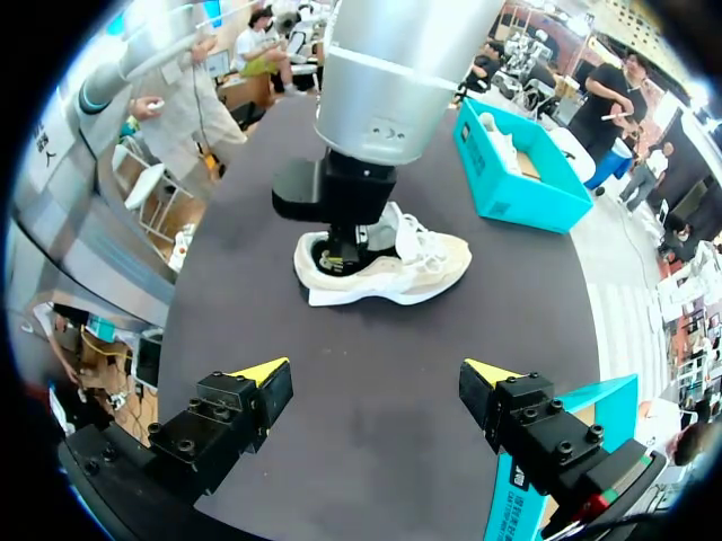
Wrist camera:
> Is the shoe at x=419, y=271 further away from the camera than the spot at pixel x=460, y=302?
Nope.
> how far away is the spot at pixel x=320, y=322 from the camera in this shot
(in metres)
0.370 m.
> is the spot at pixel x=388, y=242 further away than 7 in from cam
Yep.
